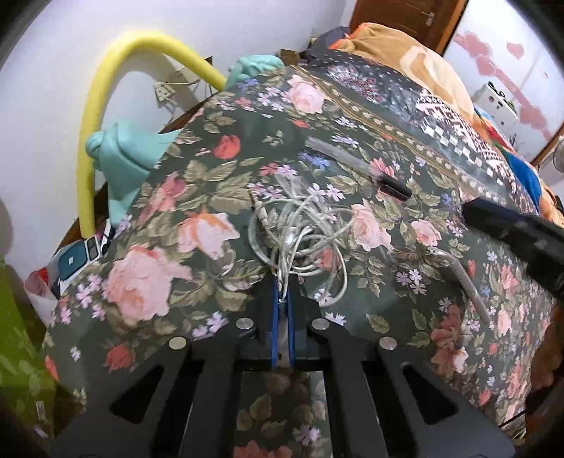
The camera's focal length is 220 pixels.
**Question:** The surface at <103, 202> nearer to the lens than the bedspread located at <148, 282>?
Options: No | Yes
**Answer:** No

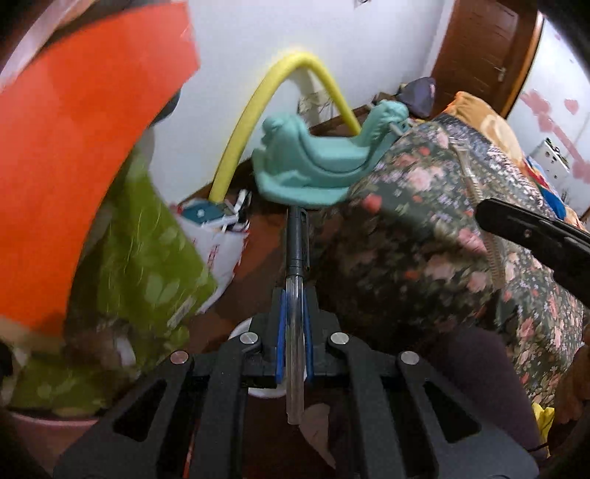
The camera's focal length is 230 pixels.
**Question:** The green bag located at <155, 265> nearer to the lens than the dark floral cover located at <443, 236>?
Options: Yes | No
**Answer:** Yes

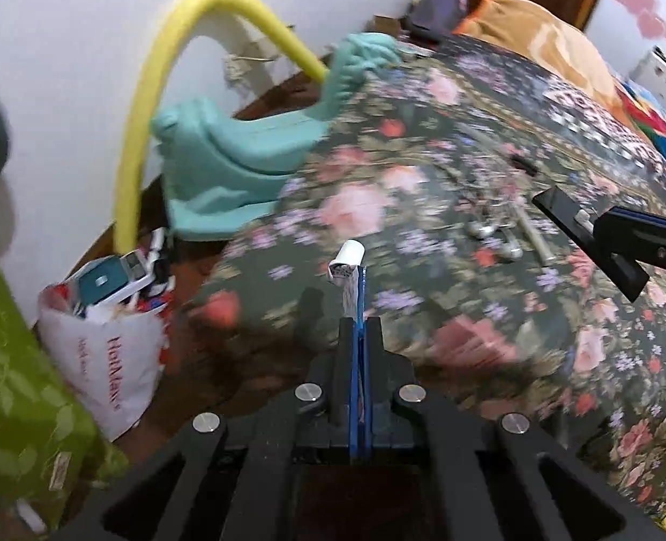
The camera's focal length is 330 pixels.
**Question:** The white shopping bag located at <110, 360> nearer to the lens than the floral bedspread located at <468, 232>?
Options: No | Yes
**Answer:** No

